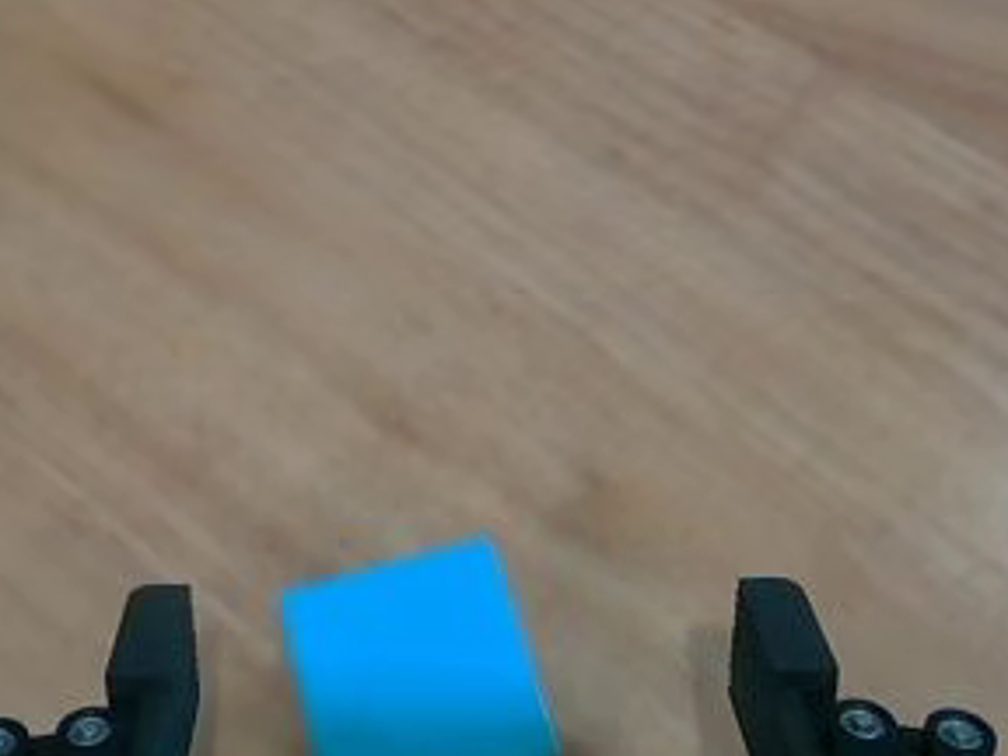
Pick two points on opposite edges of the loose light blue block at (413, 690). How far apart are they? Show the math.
Real size: about 3.0 cm
Opposite edges: (307, 717), (535, 660)
Size in the image = sqrt((535 - 307)^2 + (717 - 660)^2) = 235 px
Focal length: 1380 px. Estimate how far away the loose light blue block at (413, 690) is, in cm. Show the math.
Distance from the camera = focal length * real size / size in the image = 1380 * 3.0 / 235 = 17.6 cm
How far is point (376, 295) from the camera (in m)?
0.238
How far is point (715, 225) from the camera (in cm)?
24.4
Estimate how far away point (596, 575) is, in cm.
21.3
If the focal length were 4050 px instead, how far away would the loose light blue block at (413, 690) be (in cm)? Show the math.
Distance from the camera = focal length * real size / size in the image = 4050 * 3.0 / 235 = 51.7 cm
